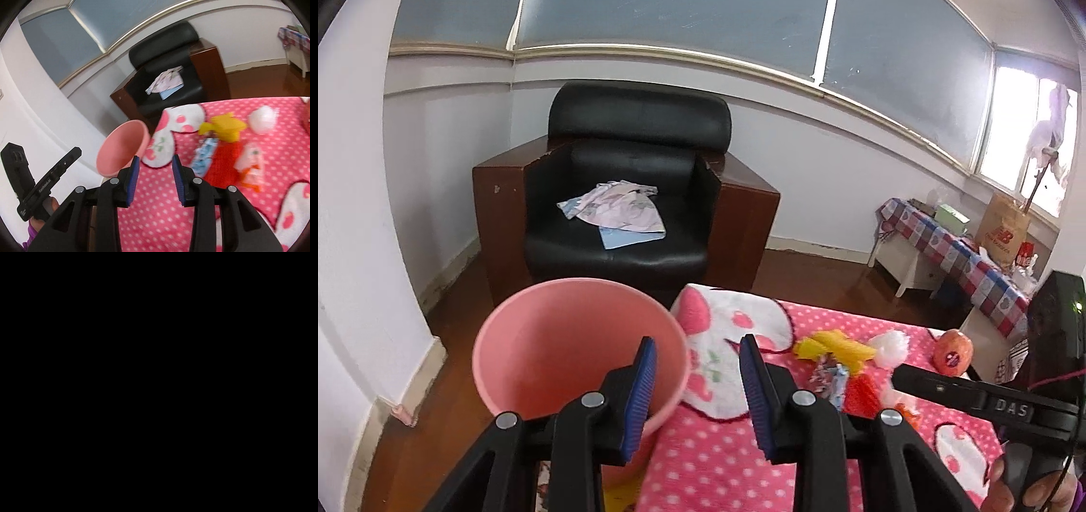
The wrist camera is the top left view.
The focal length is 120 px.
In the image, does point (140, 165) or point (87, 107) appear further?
point (87, 107)

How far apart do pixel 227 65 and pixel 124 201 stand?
161.9cm

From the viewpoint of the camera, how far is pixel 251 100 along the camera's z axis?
22.3cm

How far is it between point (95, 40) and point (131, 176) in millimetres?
1890

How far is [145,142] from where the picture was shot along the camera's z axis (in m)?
0.323

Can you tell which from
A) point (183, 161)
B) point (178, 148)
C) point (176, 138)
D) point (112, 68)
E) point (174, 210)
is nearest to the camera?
point (174, 210)

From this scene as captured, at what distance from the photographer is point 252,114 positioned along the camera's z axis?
0.588 ft

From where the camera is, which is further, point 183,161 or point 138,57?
point 138,57

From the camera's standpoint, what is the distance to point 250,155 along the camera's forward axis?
13.5 cm

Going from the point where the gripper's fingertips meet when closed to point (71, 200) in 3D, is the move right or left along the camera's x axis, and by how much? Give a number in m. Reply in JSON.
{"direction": "left", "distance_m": 0.056}

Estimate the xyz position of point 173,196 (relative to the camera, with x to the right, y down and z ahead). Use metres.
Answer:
(0.034, 0.136, 0.206)

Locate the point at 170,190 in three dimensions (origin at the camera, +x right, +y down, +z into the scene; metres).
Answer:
(0.031, 0.127, 0.219)

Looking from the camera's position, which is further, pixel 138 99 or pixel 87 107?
pixel 87 107

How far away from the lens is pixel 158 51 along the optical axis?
3.493 feet

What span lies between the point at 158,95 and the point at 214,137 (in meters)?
0.721

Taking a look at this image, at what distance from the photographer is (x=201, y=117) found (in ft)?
0.993

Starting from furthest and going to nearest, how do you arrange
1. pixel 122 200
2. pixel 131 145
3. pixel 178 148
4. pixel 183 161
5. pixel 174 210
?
pixel 131 145, pixel 178 148, pixel 183 161, pixel 174 210, pixel 122 200

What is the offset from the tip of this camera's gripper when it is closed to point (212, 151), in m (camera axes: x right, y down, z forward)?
(0.103, 0.007, 0.068)

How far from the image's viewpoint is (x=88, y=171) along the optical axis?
36.04 inches

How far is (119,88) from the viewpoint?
0.928 meters

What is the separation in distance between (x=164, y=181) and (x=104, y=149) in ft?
0.976

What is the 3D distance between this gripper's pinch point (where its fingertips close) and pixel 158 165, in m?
0.161

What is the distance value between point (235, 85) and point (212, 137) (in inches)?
46.08

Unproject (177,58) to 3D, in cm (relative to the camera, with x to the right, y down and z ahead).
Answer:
(21.2, -67.3, 101.0)

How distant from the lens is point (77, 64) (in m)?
1.010

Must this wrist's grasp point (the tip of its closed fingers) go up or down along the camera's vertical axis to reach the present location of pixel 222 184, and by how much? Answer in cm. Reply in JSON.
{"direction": "down", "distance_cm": 5.1}

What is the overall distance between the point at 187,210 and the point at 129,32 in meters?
1.604
